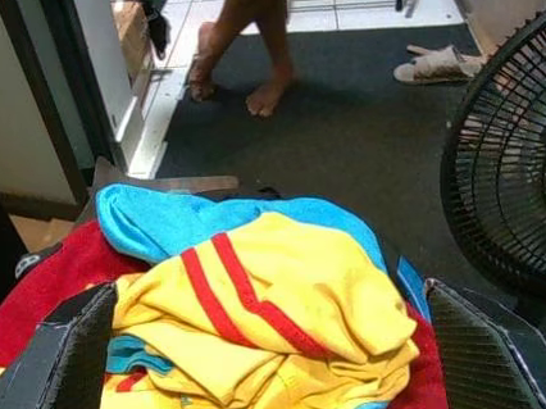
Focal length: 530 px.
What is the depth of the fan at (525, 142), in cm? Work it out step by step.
Actual span ≈ 26.8 cm
Edges: (525, 25), (525, 299)
Apparent span = 299 - 25 = 274 px
Distance = focal length * actual span / apparent span = 530 * 26.8 / 274 = 51.8 cm
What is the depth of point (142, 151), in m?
1.300
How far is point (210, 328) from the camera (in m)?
0.304
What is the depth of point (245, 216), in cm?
38.2
